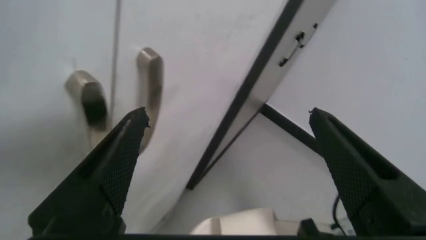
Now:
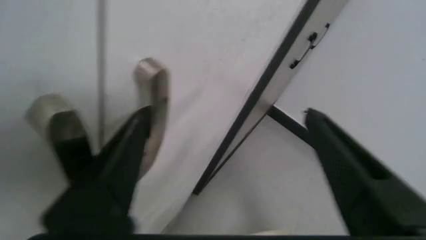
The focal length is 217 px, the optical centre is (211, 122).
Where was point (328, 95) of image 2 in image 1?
[319, 93]
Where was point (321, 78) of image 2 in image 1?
[312, 77]
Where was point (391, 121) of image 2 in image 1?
[379, 117]
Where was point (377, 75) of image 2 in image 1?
[365, 73]
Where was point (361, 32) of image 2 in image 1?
[348, 32]
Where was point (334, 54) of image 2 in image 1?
[323, 53]
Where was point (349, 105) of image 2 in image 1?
[339, 102]
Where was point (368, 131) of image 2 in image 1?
[358, 127]
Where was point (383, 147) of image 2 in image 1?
[373, 143]
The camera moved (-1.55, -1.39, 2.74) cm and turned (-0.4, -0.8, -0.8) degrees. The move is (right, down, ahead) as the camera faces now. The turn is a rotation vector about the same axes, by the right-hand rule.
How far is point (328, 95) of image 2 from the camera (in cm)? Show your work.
Same point in image 1: (319, 93)
Lens distortion: small
Without the rotation = (319, 93) rotated by (0.4, 0.8, 0.8) degrees = (323, 93)
Parallax in x = 323 - 328 = -5 px, too small to triangulate
Estimated depth ≈ 124.0 cm
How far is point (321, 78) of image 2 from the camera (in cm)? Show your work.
Same point in image 1: (312, 77)
Lens distortion: small
Without the rotation = (312, 77) rotated by (0.4, 0.8, 0.8) degrees = (316, 77)
Parallax in x = 316 - 321 = -5 px, too small to triangulate
Estimated depth ≈ 117.4 cm
